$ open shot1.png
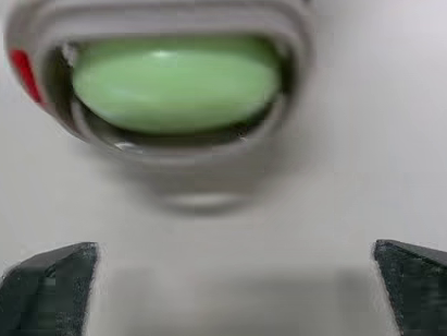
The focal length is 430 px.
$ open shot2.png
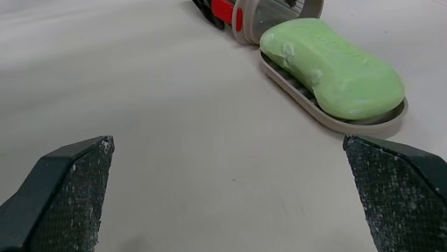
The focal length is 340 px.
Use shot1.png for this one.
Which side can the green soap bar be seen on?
left
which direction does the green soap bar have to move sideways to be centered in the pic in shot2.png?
left
